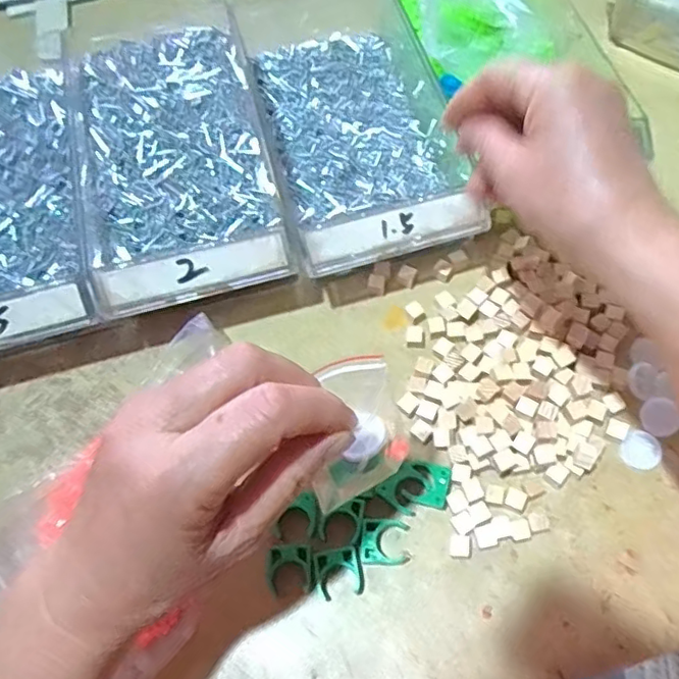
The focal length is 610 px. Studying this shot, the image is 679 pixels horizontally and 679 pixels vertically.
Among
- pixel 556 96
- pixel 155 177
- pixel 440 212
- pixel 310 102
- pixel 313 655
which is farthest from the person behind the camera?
pixel 310 102

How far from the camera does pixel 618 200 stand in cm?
24.4

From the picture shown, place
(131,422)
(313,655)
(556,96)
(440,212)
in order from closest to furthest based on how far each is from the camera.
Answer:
(131,422) < (556,96) < (313,655) < (440,212)

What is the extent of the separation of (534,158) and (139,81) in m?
0.329

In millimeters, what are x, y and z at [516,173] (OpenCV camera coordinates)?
(82, -77, 277)

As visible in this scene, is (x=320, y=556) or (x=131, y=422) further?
(x=320, y=556)

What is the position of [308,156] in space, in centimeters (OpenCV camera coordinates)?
(-2.2, -13.5, 45.7)

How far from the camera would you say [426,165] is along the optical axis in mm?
447

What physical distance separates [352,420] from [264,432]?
0.044 metres

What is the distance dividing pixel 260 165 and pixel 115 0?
29.4 cm

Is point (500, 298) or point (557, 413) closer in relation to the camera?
point (557, 413)

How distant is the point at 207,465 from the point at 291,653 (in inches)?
6.95

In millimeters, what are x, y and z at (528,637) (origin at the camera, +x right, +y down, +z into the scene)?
(101, 159, 312)

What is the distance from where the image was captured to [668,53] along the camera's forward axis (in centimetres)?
48.7

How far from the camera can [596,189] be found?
0.245m

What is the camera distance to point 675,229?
0.241 meters

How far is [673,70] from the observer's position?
49.1 cm

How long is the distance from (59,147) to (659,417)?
0.442 metres

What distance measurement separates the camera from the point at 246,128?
0.452 m

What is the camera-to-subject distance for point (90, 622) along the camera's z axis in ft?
0.739

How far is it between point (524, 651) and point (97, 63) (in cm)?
49.6

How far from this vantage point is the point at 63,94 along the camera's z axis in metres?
0.472

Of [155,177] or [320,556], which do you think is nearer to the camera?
[320,556]
